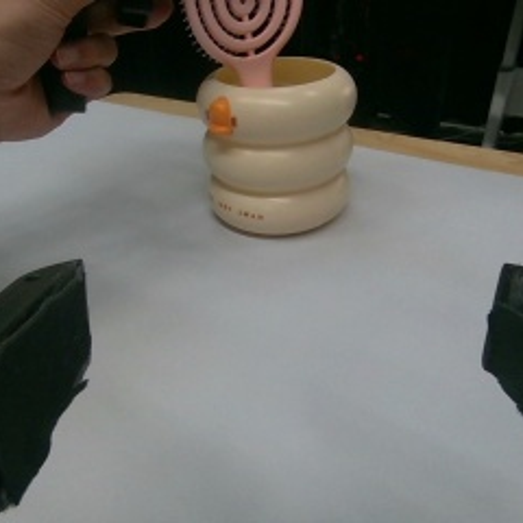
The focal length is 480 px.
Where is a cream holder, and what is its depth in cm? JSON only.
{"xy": [280, 136], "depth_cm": 28.2}
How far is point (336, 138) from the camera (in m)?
0.30
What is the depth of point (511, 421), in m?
0.20
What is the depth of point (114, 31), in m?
0.27
